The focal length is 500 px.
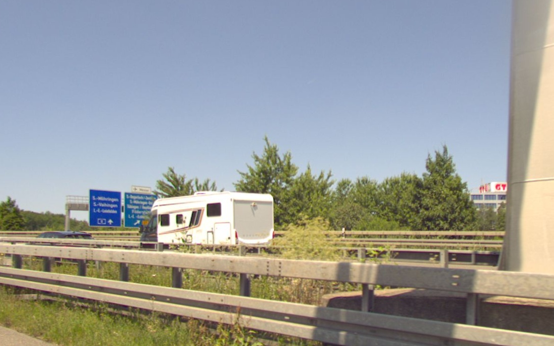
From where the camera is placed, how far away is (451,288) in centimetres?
401

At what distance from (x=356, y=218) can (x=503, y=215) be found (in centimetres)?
2813

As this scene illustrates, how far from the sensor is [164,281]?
9044 mm

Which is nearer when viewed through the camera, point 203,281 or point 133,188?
point 203,281

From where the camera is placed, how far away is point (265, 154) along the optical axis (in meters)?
37.4

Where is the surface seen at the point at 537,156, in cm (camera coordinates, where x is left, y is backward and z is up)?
(-226, -426, 14)

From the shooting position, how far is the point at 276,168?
1463 inches

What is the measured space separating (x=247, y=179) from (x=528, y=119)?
3264cm

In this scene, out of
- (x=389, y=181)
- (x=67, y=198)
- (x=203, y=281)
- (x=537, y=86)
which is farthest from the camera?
(x=67, y=198)

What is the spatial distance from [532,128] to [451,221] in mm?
24818

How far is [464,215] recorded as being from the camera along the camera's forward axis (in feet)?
85.2

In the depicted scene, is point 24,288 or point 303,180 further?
point 303,180

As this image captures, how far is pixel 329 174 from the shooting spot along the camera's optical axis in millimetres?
36032

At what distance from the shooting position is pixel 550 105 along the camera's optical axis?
4.21 metres

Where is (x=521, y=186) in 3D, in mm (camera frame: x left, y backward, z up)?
(-2156, -4330, -114)

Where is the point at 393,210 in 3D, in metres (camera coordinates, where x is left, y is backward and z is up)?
(-11.45, -48.77, -3.62)

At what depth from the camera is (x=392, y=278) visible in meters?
4.14

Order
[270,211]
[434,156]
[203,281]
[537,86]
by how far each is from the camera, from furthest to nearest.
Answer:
[434,156] > [270,211] > [203,281] > [537,86]

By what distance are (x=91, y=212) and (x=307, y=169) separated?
38.6 metres

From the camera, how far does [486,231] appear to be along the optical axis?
22206mm

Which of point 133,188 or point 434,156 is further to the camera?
point 133,188

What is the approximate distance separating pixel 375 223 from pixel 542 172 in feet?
88.5

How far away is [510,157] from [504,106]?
453mm
